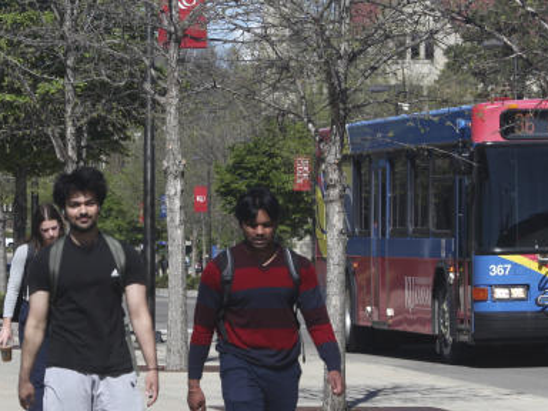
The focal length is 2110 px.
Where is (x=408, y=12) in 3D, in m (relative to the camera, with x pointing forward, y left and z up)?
(18.45, -1.18, 1.69)

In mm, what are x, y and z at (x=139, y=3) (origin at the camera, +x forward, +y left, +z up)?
(24192, 1550, 2320)

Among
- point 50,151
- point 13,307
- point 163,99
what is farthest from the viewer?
point 50,151

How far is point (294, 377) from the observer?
990 centimetres

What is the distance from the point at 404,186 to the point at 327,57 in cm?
973

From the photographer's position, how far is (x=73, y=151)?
2827 cm

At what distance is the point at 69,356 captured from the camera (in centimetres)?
982

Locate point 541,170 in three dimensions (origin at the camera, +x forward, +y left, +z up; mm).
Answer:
(25352, -3211, 420)

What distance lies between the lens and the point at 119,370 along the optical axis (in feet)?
32.5

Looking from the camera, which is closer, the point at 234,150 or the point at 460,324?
the point at 460,324

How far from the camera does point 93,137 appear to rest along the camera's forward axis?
34524 millimetres

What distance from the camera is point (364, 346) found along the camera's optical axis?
31.4 meters

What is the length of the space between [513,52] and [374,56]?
6.35 meters

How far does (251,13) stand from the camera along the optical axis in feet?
66.8

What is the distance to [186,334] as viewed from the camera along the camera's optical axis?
26966mm

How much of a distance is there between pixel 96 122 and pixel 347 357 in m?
6.54

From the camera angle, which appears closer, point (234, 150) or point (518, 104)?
point (518, 104)

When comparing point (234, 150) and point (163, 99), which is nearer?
point (163, 99)

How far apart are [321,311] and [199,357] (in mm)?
637

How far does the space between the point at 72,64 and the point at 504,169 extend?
632 cm

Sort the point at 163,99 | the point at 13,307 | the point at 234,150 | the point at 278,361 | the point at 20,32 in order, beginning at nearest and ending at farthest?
the point at 278,361, the point at 13,307, the point at 163,99, the point at 20,32, the point at 234,150

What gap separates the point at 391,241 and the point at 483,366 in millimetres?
2443

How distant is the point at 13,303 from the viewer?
1358 centimetres
